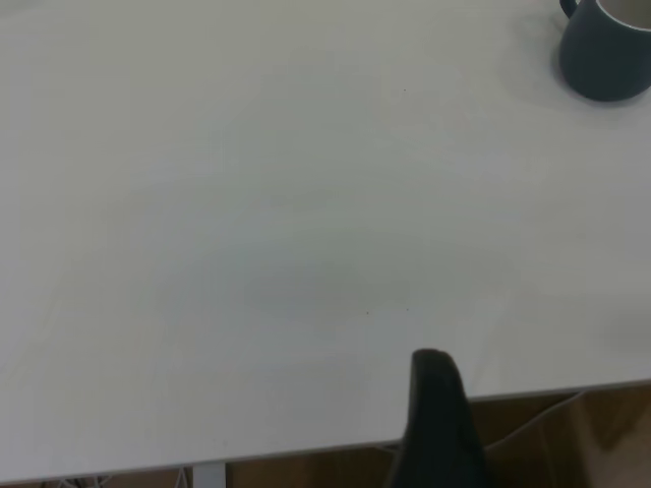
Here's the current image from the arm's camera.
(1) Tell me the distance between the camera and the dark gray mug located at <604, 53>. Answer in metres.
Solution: Looks like 0.525m.
